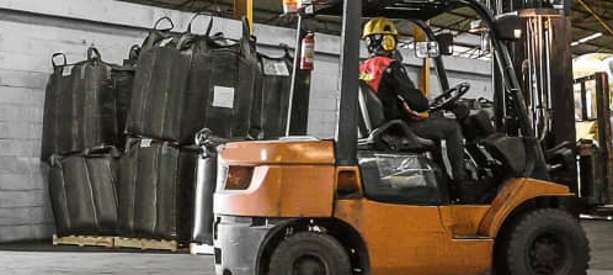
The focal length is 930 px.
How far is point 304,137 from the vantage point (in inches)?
224

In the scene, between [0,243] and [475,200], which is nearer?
[475,200]

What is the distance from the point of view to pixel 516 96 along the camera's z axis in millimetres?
5810

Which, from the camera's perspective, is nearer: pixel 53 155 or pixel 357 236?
pixel 357 236

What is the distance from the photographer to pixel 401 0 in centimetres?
577

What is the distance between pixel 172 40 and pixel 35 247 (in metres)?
2.56

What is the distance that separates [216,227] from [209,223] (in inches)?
113

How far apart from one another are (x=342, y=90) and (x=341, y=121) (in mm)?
190

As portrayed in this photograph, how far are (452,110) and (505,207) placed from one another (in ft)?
2.29

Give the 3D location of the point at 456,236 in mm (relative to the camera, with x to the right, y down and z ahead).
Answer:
(891, 587, 5614)

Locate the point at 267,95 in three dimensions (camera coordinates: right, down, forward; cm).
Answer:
(-40, -43, 944)

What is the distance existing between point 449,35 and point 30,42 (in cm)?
599

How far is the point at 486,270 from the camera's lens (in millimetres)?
5692

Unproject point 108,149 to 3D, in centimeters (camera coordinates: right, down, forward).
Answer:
(-205, 13, 954)

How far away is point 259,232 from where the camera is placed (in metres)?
5.50

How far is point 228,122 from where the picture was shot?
908 centimetres

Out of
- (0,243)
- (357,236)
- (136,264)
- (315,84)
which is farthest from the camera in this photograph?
(315,84)

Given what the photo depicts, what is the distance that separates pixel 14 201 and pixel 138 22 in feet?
8.38

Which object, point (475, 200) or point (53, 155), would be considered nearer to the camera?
point (475, 200)

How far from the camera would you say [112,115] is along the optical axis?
9595 mm

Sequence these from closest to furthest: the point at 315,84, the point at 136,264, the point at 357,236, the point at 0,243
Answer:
the point at 357,236 → the point at 136,264 → the point at 0,243 → the point at 315,84

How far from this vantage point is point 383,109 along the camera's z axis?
563 centimetres

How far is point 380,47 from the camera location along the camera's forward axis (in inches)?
225
